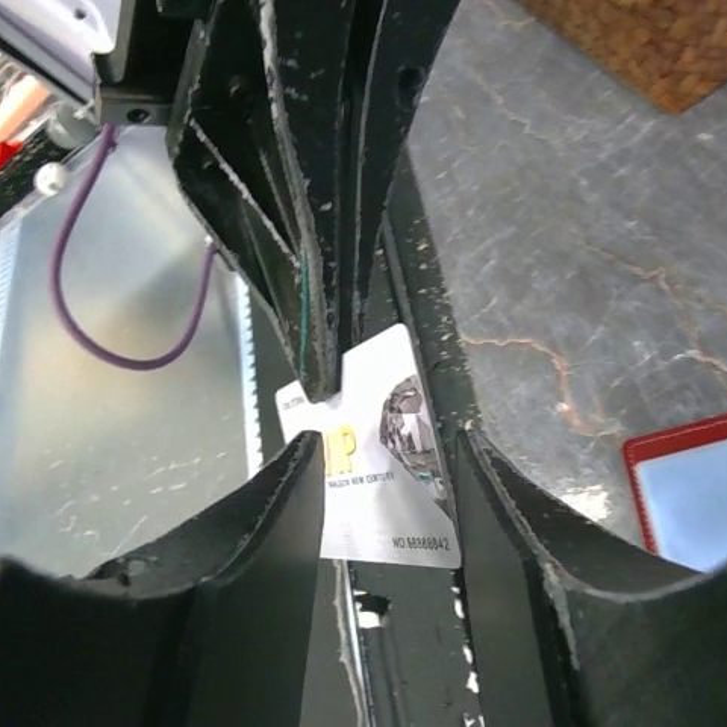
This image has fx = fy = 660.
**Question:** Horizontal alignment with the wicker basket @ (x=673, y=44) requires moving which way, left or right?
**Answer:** Right.

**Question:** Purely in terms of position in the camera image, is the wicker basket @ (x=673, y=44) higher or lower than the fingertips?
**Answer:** Higher.

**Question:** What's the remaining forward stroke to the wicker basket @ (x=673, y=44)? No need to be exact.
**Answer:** Approximately 9 in.

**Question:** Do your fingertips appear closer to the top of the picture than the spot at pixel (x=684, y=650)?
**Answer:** Yes.

